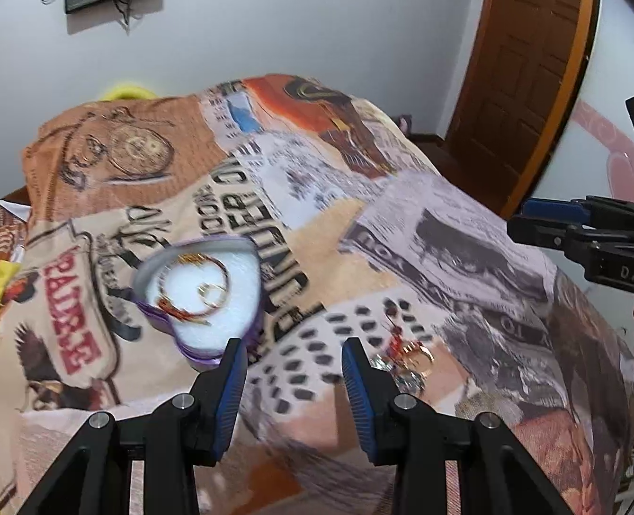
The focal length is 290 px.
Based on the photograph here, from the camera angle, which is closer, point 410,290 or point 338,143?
point 410,290

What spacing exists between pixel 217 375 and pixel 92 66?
4.499 ft

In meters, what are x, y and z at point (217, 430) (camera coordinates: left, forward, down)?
(0.027, 0.066, 0.047)

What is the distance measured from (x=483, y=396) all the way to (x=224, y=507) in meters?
0.168

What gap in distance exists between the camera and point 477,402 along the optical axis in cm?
14.2

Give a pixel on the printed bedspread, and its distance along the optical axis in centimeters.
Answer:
(389, 215), 28.4 centimeters

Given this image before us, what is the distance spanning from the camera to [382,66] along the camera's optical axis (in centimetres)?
141.9

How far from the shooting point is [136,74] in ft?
2.869

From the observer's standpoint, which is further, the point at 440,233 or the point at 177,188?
the point at 177,188

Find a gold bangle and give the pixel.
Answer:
[195,283]

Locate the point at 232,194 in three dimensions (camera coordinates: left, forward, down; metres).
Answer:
(0.091, 0.301, -0.069)

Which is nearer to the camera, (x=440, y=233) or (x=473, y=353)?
(x=473, y=353)

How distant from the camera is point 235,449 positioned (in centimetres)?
14.2

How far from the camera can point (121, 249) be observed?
0.791 feet

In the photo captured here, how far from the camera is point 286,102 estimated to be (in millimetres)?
600

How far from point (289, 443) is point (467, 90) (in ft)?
7.351

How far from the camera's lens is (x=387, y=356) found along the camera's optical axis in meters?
0.168

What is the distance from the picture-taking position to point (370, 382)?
0.089m

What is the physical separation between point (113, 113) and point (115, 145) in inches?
3.98
